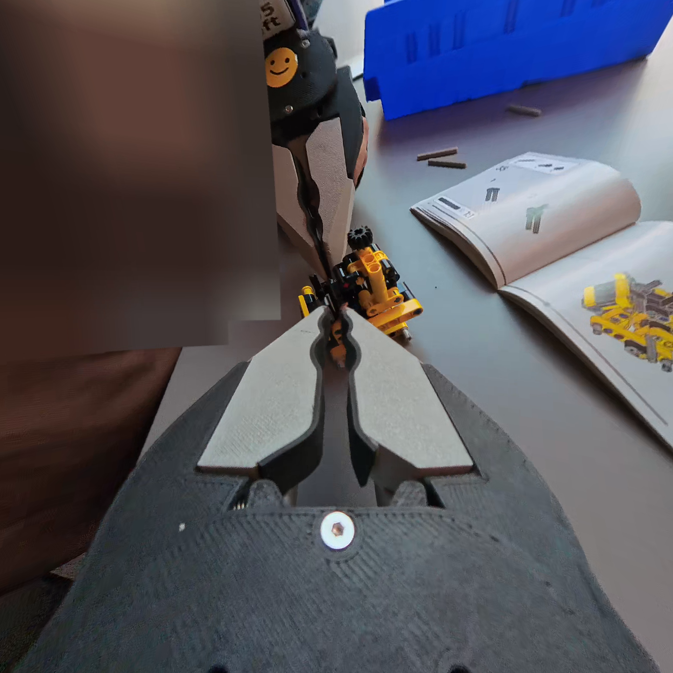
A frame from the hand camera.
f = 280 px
Now determine: the surface at (387, 405) or the surface at (536, 222), which is farther from the camera? Reply in plain English.
Answer: It's the surface at (536, 222).
distance from camera to the surface at (547, 147) (centimeters)? Reply in plain English.
Answer: It's about 25.3 cm away.
Need depth of the surface at (383, 516) from the camera. (Unit: centimeters) Reply in plain English.
Answer: Close to 5.2 cm.
How far from the surface at (547, 147) is the surface at (383, 516) (centimeters)? Reply in plain English.
Answer: About 33.7 cm, straight-line.
Tell me how far into the scene the surface at (70, 426) sits, measured from the camera. (Unit: centimeters) Reply in plain English.
Answer: 19.2 cm.
How much distance separates the camera from the surface at (521, 260) (centimeters)? Reply in plain English.
Answer: About 18.5 cm from the camera.
